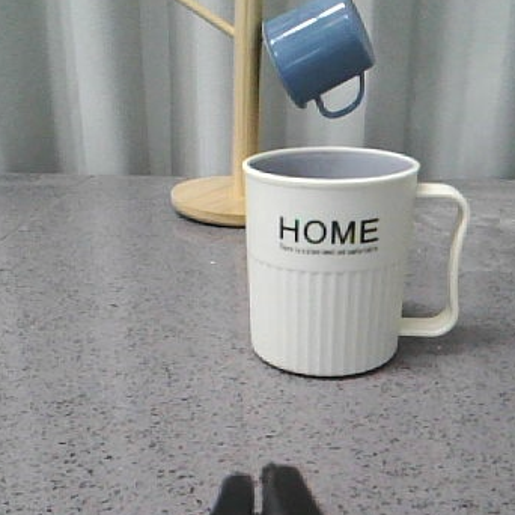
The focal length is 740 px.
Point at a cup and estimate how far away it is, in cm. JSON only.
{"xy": [333, 259], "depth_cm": 31.9}
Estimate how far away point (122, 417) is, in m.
0.313
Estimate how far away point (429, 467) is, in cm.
27.9
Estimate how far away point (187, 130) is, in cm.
76.5
